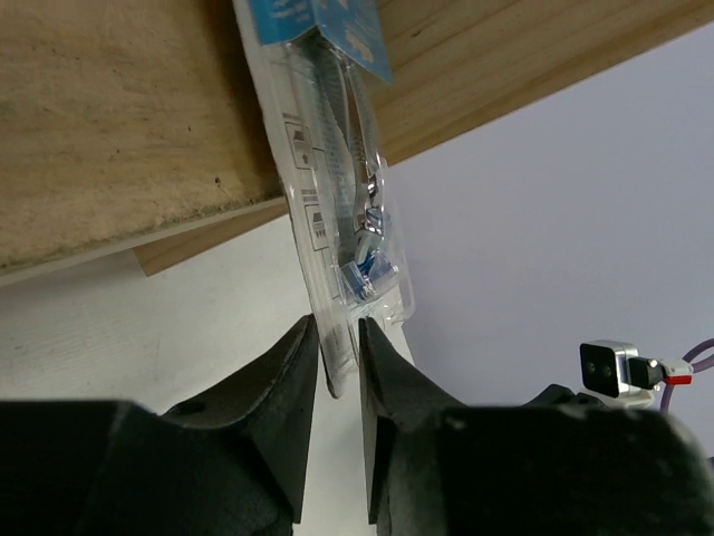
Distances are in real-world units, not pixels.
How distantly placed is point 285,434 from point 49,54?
0.093 meters

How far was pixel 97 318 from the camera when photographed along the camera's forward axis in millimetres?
302

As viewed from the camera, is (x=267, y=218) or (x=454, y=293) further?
(x=454, y=293)

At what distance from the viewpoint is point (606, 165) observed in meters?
0.618

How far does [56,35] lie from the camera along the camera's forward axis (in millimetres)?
95

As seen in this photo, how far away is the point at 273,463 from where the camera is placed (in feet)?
0.214

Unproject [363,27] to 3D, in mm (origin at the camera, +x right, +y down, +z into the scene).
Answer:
(4, -102, 181)

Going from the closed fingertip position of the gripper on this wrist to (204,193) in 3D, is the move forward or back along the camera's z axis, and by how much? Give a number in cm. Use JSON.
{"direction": "back", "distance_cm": 3.0}

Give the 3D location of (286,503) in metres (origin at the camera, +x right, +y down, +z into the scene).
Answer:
(-0.012, 0.040, 0.076)

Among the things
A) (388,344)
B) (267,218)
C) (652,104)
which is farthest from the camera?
(652,104)

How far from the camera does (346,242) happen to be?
16.8 centimetres

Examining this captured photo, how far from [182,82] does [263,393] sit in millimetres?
95

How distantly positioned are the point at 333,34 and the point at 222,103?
4.5 cm

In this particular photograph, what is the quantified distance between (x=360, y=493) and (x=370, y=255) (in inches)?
16.55

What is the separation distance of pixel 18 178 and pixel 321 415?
43.9cm

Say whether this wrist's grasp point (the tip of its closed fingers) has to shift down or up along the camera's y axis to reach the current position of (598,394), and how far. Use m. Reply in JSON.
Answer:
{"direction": "down", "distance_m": 0.085}

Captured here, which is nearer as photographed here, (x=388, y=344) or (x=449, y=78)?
(x=388, y=344)

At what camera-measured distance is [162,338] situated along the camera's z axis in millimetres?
340

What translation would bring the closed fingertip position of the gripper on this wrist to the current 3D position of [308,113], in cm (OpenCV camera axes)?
(-1.2, -7.4, 0.7)

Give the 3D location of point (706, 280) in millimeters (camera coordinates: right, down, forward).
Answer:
(483, 11, 594)

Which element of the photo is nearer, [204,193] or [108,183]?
[108,183]

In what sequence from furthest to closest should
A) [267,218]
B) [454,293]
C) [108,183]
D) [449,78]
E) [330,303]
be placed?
[454,293] > [267,218] > [449,78] > [330,303] > [108,183]

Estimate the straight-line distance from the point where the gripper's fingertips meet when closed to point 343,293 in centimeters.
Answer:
1.6

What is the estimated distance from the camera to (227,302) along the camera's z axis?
41.1 cm

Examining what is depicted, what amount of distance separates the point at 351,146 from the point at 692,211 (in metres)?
0.615

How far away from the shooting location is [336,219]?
0.163 meters

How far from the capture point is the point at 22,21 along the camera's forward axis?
0.089m
